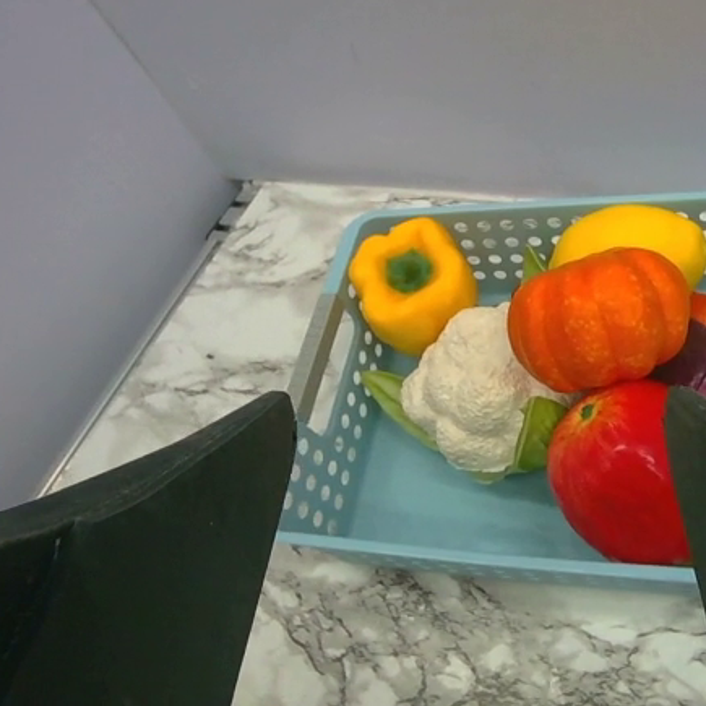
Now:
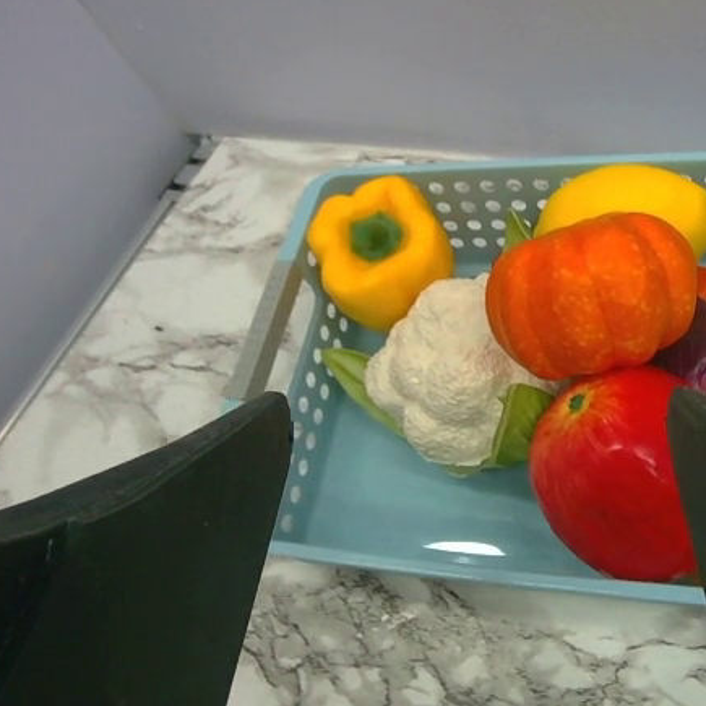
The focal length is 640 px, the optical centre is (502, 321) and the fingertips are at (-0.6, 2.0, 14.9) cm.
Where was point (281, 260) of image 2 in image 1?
[326, 293]
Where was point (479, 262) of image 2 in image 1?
[500, 292]
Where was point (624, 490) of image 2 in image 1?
[628, 485]
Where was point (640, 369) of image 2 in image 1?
[641, 381]
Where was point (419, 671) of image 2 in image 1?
[451, 658]
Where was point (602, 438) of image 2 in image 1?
[608, 440]
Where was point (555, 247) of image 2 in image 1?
[566, 278]
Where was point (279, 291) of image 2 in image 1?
[325, 320]
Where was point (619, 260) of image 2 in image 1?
[620, 288]
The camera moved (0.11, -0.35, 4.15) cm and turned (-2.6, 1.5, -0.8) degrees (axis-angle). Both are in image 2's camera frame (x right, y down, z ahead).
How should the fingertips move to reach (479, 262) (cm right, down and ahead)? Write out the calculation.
Match in image 1: (500, 292)
Lens distortion: small
With the camera's turn undone = (500, 292) rotated by (2.6, -1.5, 0.8) degrees = (484, 263)
Parallax in x = 484 - 479 = 5 px, too small to triangulate
Depth by eye ≈ 40.5 cm
Right of the camera = (x - centre x) * depth / focal length = (479 - 502) * 40.5 / 640 = -1.5 cm
Down from the camera = (y - centre y) * depth / focal length = (262 - 321) * 40.5 / 640 = -3.7 cm
From the fingertips = (right, down, depth) - fingertips = (-1.5, -3.7, 40.5) - (-0.6, 2.0, 14.9) = (-0.9, -5.7, 25.6) cm
If I closed now, would that point be between the fingertips? no
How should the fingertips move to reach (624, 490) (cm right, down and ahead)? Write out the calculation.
Match in image 1: (628, 485)
Lens distortion: small
With the camera's turn undone = (628, 485) rotated by (2.6, -1.5, 0.8) degrees = (607, 455)
Parallax in y = 455 - 490 = -35 px
Pixels from centre = 455 - 321 = 134 px
Depth = (focal length * move down - pixels from centre * move ahead) / parallax = (640 * (-0.35) - 134 * 4.15) / (-35) = (-224 - 556.1) / (-35) = -780.1 / (-35) = 22.3 cm
Right of the camera = (x - centre x) * depth / focal length = (624 - 502) * 22.3 / 640 = 4.3 cm
Down from the camera = (y - centre y) * depth / focal length = (490 - 321) * 22.3 / 640 = 5.9 cm
From the fingertips = (right, down, depth) - fingertips = (4.3, 5.9, 22.3) - (-0.6, 2.0, 14.9) = (4.9, 3.9, 7.4) cm
If I closed now, would that point be between the fingertips? no
